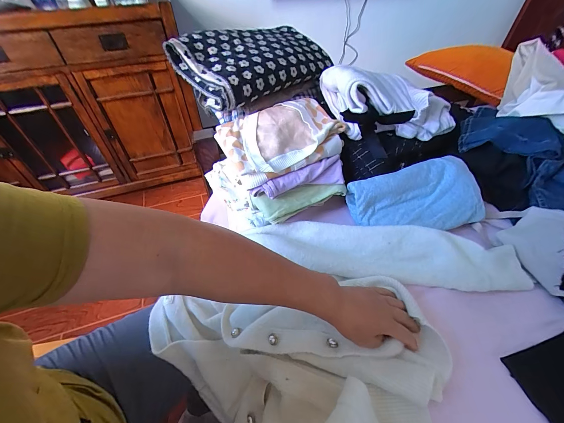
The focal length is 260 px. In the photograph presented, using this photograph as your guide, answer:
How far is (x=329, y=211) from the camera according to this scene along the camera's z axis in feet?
1.980

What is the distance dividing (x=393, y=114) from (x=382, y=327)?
0.385 meters

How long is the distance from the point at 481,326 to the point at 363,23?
71.35 inches

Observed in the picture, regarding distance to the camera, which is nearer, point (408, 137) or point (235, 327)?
point (235, 327)

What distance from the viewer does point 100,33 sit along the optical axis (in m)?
1.014

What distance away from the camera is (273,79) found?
1.702 ft

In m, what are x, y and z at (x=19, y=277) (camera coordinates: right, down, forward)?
(-0.176, 0.044, 0.174)

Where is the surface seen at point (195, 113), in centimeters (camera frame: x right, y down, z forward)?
(-43.6, -49.7, 131.2)

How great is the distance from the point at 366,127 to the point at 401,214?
190mm

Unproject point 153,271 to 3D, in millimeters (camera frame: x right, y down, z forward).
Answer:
(-118, 55, 238)

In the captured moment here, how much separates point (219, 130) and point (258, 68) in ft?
0.463

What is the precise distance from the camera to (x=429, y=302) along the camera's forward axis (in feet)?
1.476

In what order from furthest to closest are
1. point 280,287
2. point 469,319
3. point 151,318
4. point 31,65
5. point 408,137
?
1. point 31,65
2. point 408,137
3. point 151,318
4. point 469,319
5. point 280,287

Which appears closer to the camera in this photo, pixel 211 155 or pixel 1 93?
pixel 211 155

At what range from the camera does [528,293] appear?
446 mm

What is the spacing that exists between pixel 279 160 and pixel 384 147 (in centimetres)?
22.8

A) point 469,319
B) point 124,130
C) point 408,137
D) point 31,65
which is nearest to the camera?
point 469,319

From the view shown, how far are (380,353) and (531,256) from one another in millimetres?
352

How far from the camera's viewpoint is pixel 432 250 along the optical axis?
18.27 inches

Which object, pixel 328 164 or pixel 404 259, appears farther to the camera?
pixel 328 164

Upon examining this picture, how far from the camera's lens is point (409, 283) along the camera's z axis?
468mm

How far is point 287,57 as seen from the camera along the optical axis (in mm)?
552

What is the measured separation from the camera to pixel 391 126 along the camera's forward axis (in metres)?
0.538
